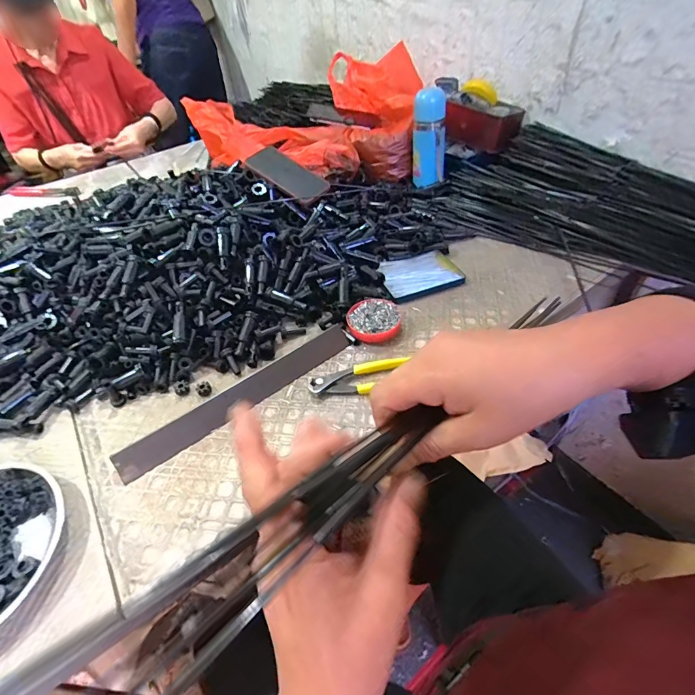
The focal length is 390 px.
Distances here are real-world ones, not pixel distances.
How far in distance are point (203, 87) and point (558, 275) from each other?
6.557ft

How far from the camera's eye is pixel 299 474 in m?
0.209

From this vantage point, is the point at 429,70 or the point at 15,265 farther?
the point at 429,70

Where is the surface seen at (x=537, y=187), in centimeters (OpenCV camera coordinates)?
(38.3, -32.1, 78.8)

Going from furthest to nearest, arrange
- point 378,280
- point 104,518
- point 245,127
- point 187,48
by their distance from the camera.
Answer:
point 187,48, point 245,127, point 378,280, point 104,518

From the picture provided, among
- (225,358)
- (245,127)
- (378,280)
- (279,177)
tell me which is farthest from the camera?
(245,127)

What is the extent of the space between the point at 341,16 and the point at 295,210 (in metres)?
1.033

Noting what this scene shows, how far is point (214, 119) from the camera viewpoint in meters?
0.832

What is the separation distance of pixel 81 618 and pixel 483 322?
22.28 inches

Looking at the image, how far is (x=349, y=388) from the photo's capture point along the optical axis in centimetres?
49.5

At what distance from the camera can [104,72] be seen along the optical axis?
1.390 m

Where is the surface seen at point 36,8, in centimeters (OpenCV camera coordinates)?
(-96.1, -104.8, 121.0)

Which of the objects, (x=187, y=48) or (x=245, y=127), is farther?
(x=187, y=48)

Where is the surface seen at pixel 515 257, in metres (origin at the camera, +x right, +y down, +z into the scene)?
(0.300, -0.160, 0.699)

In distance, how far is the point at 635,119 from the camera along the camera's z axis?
2.733ft

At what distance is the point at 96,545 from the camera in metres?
0.390

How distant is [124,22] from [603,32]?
1838mm

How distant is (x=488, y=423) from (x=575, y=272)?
536 millimetres

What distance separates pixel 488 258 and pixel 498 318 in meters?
0.176

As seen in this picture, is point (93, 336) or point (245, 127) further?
point (245, 127)

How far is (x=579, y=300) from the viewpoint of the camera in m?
0.594

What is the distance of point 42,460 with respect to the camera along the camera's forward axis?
0.468 metres

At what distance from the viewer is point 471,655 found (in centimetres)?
34.5
